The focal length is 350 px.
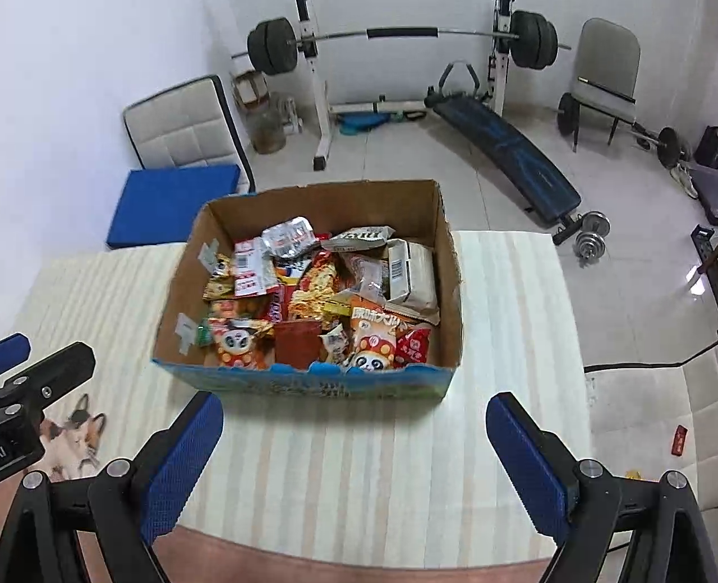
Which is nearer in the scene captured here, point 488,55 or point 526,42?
point 526,42

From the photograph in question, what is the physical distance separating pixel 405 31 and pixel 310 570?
72.15 inches

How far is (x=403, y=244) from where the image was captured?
44.2 cm

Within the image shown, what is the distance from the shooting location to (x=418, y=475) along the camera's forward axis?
1.125 feet

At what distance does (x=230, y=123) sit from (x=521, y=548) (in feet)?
4.069

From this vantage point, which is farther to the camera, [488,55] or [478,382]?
[488,55]

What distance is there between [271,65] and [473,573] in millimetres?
1862

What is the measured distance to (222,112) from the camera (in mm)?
919

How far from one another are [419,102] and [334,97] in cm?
52.2

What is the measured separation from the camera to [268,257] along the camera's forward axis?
456 millimetres

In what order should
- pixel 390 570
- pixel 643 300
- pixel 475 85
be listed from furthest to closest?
pixel 475 85 > pixel 643 300 > pixel 390 570

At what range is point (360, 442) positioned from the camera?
1.221 ft

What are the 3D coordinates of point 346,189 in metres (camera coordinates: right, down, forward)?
(-0.016, -0.133, 0.441)

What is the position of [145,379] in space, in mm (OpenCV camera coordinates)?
(-324, 132, 443)

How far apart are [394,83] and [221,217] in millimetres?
1753

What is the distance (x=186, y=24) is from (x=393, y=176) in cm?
129.6

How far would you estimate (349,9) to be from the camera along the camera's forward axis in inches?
54.41

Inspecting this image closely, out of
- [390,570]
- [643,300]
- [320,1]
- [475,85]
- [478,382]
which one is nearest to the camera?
[390,570]

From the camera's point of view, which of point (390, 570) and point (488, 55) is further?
point (488, 55)

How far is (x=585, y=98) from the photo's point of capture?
133.9cm

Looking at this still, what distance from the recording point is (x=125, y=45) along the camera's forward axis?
78.2 centimetres

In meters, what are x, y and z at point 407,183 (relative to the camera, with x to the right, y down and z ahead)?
(0.062, -0.138, 0.426)

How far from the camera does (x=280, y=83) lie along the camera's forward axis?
5.988 feet
